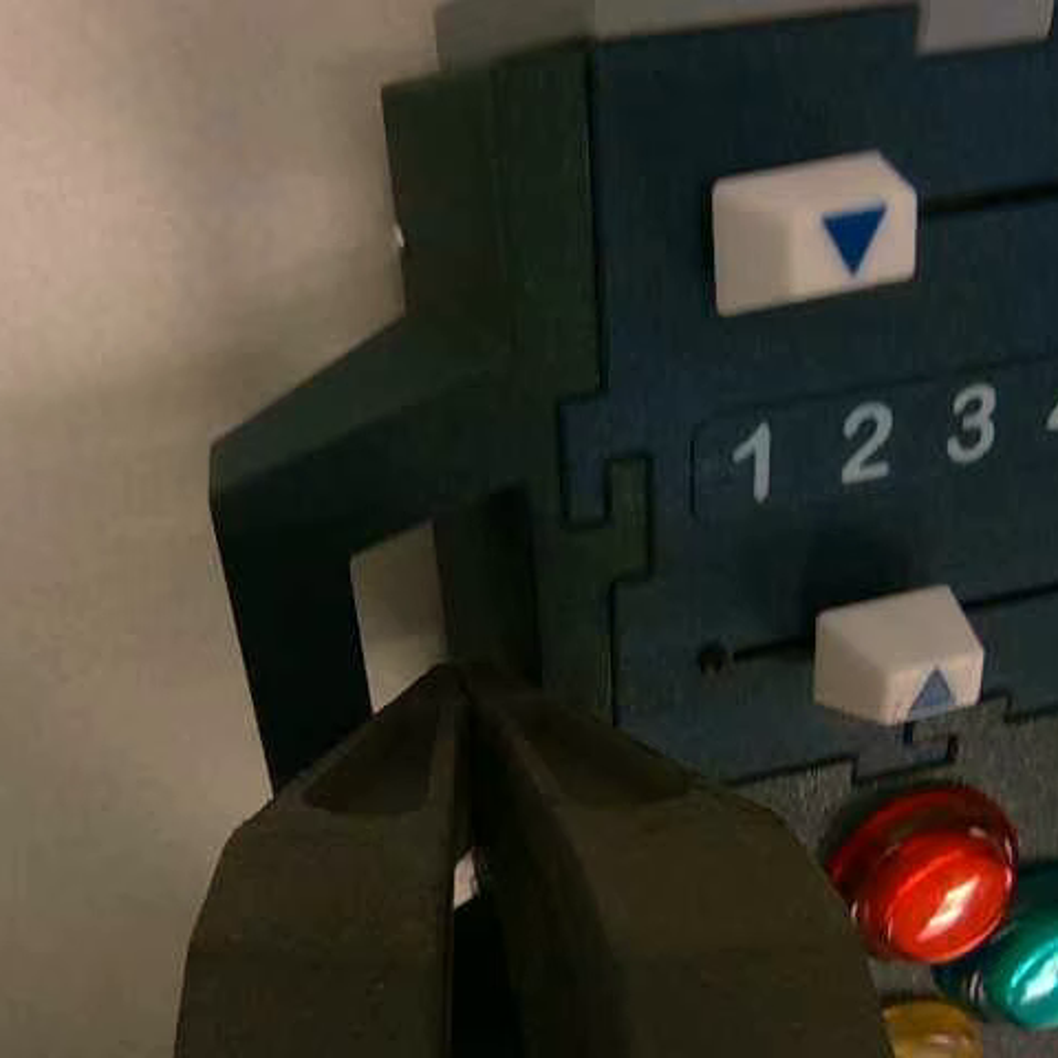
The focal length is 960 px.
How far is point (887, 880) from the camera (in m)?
0.146
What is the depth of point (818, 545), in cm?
12.1
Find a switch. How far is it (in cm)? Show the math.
Position in the image: (898, 644)
Endpoints: (882, 598), (909, 718)
Span in pixels = √((909 − 882)² + (718 − 598)²) = 123 px
Physical span ≈ 1.6 cm
Depth = focal length × physical span / span in pixels = 960 × 1.6 / 123 = 12.5 cm
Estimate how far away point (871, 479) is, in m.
0.117
